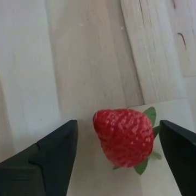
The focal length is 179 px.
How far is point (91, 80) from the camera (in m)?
0.121
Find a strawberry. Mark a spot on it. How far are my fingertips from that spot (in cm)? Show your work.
Where the fingertips would meet: pixel (123, 127), depth ~ 10.9 cm
Strawberry: pixel (123, 135), depth ~ 9.2 cm
Ahead = object depth - fingertip depth = 9.2 - 10.9 = -1.7 cm
Right of the fingertips ~ -0.2 cm
Down from the fingertips ~ 0.1 cm
Straight-line distance = sqrt(ahead**2 + right**2 + down**2) = sqrt((-1.7)**2 + (-0.2)**2 + 0.1**2) = 1.7 cm
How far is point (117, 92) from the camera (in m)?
0.121
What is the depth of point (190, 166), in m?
0.075
